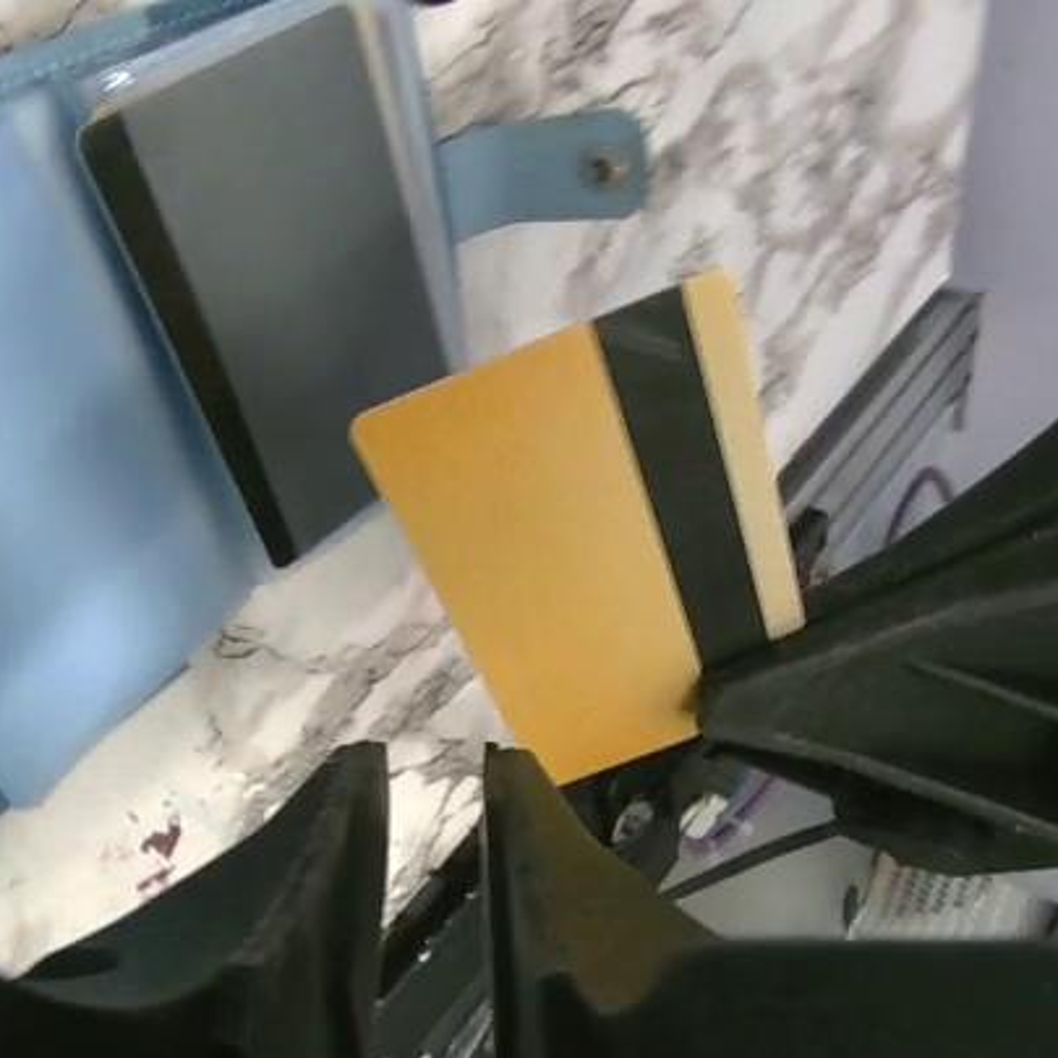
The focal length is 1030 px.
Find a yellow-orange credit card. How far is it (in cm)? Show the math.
Pixel: (581, 489)
Edge pixels: (447, 608), (773, 474)
Size in the image = sqrt((773 - 447)^2 + (608 - 474)^2) = 352 px
Actual size: about 5.0 cm
Distance = focal length * actual size / size in the image = 1030 * 5.0 / 352 = 14.6 cm
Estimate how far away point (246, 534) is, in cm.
19.6
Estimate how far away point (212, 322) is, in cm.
16.9
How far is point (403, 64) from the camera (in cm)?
18.1
